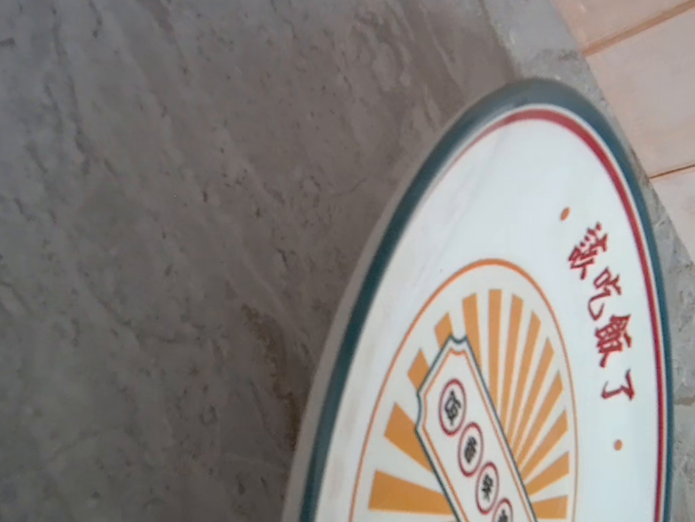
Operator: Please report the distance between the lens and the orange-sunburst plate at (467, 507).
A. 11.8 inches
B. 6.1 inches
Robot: B.
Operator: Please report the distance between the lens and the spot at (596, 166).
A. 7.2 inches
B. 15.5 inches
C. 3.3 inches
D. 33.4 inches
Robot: A.
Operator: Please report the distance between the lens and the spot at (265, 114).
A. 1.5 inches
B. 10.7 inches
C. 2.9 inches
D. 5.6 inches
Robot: D.
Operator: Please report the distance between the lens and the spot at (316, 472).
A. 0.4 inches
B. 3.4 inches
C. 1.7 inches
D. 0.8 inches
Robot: B.
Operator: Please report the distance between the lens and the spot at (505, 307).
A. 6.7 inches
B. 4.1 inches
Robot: A.
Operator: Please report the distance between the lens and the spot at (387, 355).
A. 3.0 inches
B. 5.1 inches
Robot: B.
